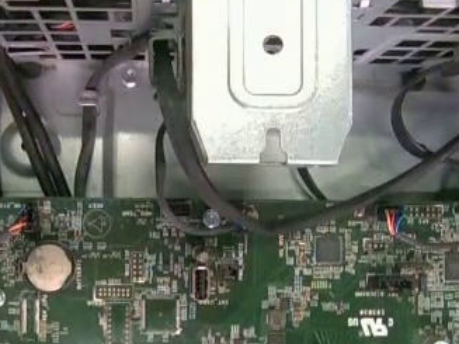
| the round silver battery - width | 21 mm |
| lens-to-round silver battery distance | 240 mm |
